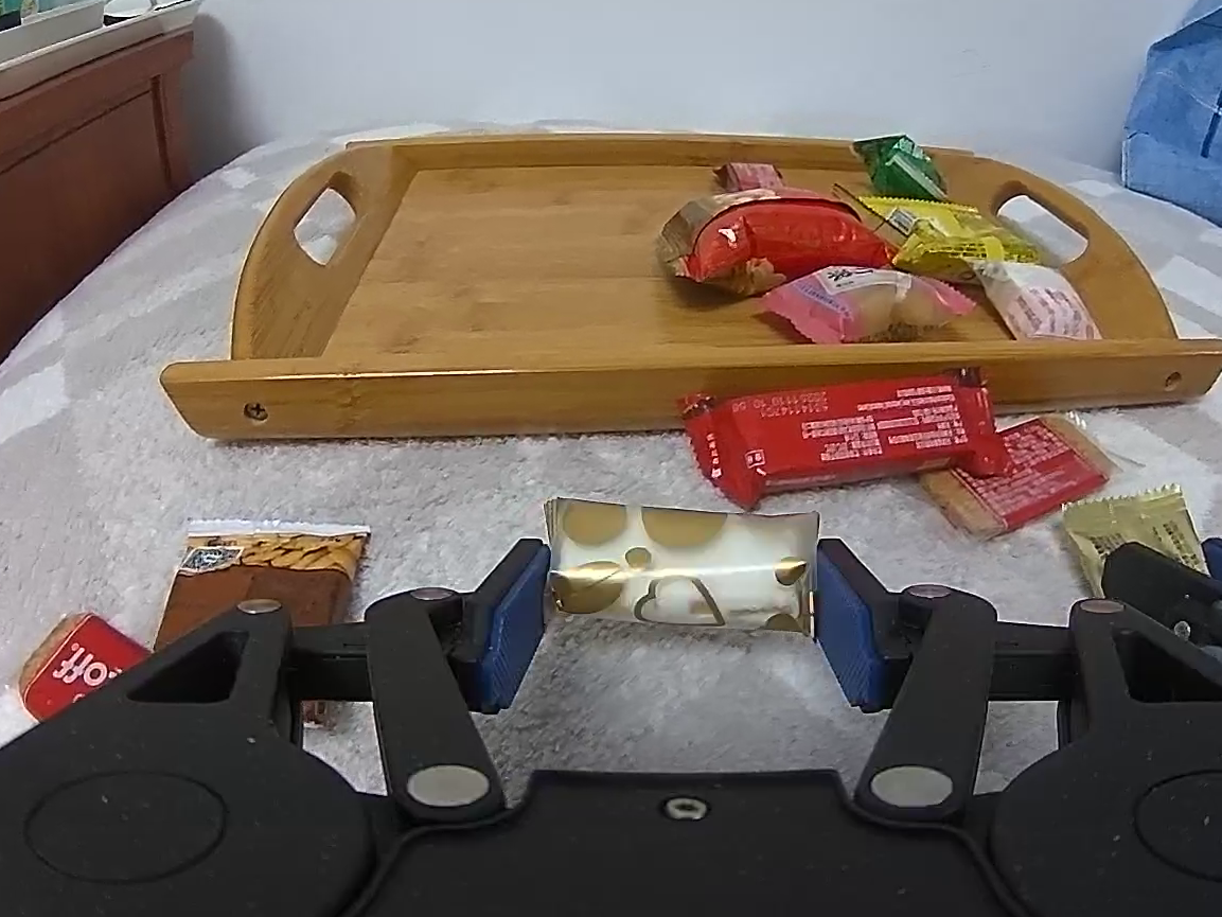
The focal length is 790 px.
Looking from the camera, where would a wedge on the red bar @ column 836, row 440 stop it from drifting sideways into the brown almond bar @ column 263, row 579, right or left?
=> left
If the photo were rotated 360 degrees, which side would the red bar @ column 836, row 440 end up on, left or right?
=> right
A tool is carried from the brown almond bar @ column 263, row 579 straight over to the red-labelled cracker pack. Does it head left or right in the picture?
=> right
